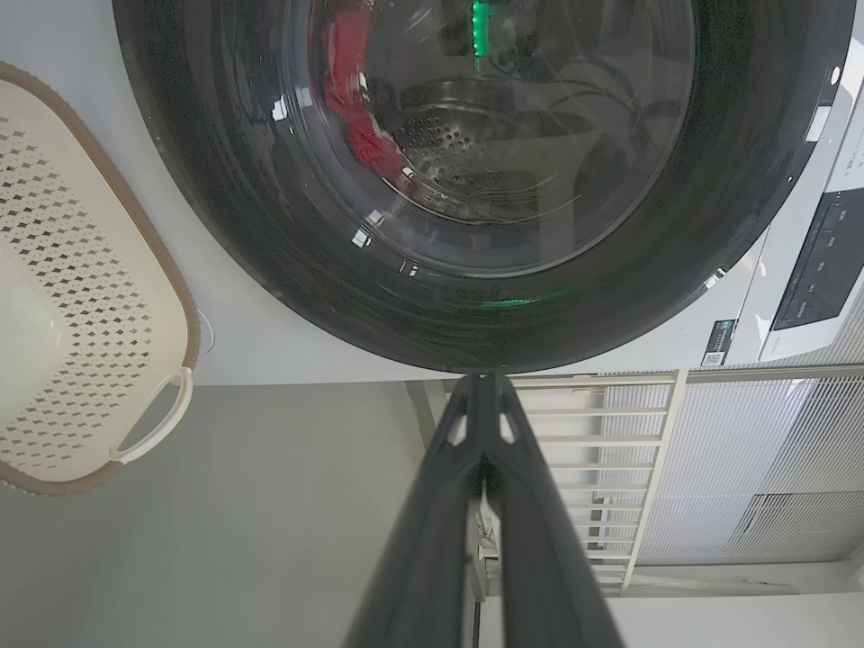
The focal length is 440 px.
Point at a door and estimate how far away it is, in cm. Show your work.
Location: (248, 226)
Opposite edges: (178, 186), (793, 186)
Size in pixels = 793 - 178 = 615 px
True size: about 48.5 cm
Distance from the camera = focal length * true size / size in pixels = 440 * 48.5 / 615 = 34.7 cm
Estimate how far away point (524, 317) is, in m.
0.43
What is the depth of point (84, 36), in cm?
31.4
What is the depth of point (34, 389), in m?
0.42
